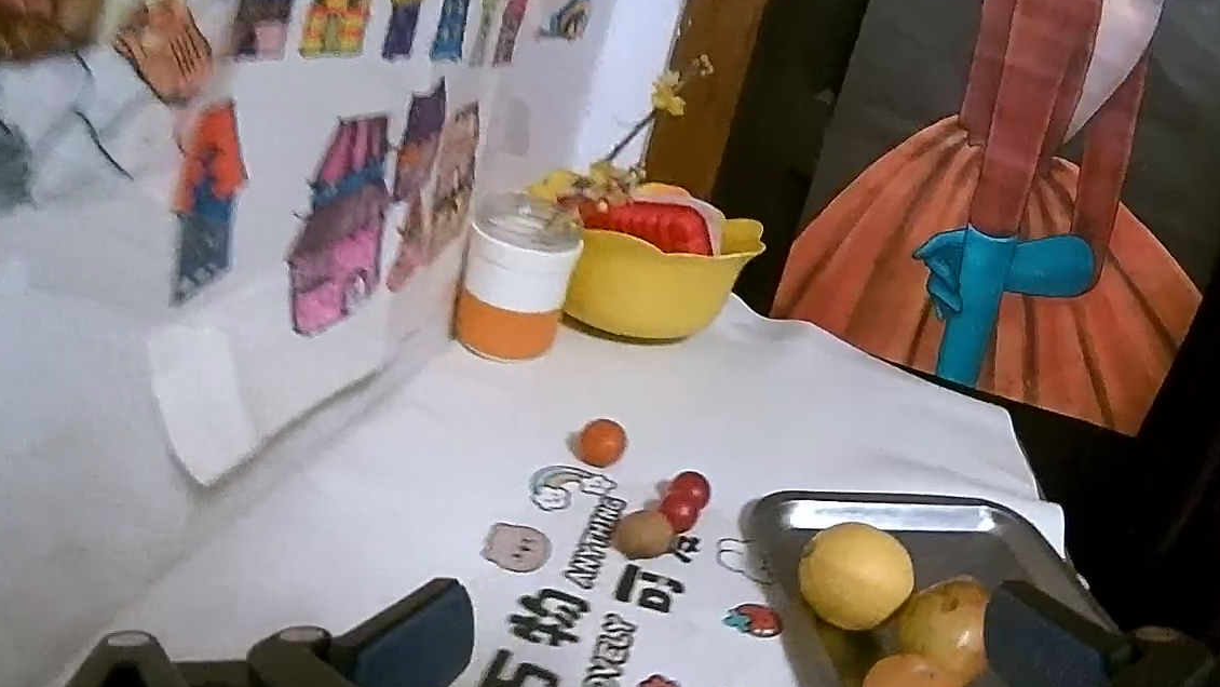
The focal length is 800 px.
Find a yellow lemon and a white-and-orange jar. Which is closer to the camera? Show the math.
Yellow lemon: at (854, 576), depth: about 39.0 cm
White-and-orange jar: at (514, 293), depth: about 55.4 cm
Comparison: 39.0 < 55.4
Closer: yellow lemon
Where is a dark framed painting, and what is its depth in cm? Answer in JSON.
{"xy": [1068, 77], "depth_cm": 92.1}
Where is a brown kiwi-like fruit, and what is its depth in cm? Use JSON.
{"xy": [644, 533], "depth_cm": 41.9}
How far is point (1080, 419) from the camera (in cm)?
111.8
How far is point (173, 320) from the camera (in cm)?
26.6
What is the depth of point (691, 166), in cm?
79.5
